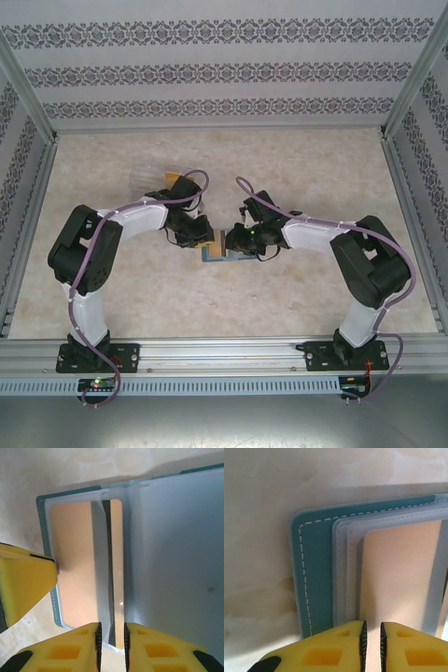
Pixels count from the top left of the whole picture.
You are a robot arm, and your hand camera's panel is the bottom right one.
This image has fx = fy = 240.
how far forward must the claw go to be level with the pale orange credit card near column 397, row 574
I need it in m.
0.014
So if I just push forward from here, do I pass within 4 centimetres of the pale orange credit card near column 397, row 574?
yes
